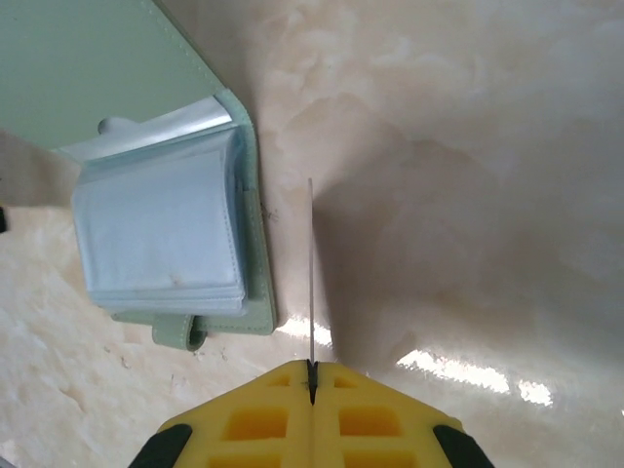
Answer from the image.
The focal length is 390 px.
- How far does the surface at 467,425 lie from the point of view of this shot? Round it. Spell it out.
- Thirteen centimetres
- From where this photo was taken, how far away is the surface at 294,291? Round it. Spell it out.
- Fifteen centimetres
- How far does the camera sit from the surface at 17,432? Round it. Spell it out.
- Twenty-eight centimetres
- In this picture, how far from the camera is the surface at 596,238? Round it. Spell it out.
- Ten centimetres
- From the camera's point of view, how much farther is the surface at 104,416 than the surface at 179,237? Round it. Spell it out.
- Seven centimetres
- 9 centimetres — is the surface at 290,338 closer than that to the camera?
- No
